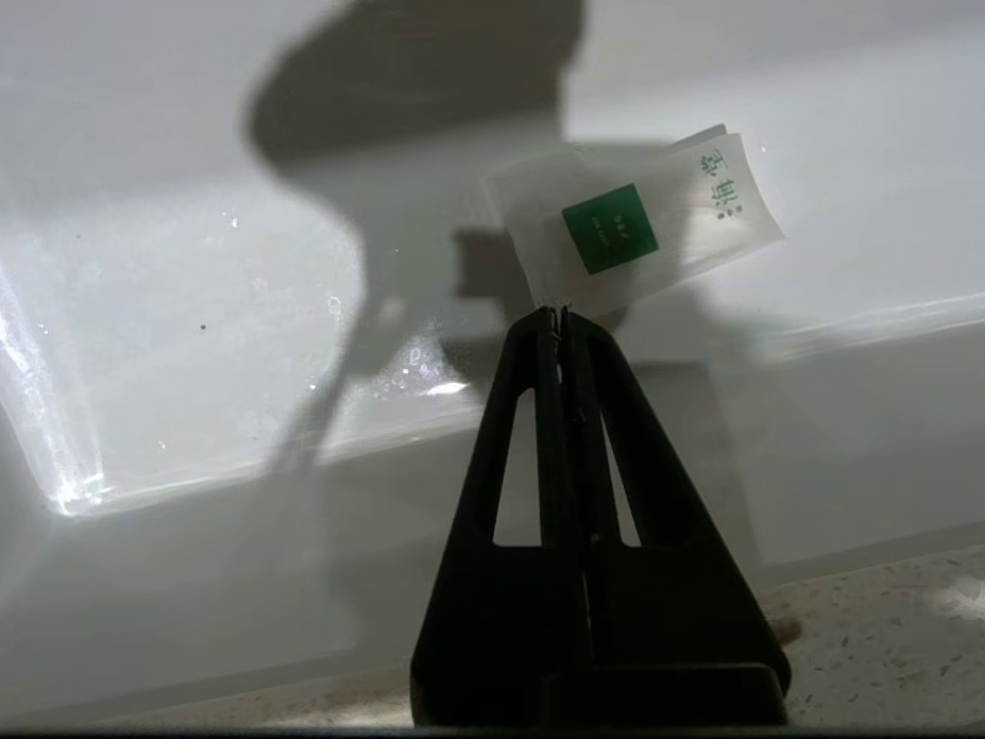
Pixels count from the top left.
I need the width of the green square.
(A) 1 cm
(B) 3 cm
B
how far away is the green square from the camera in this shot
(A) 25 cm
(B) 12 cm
A
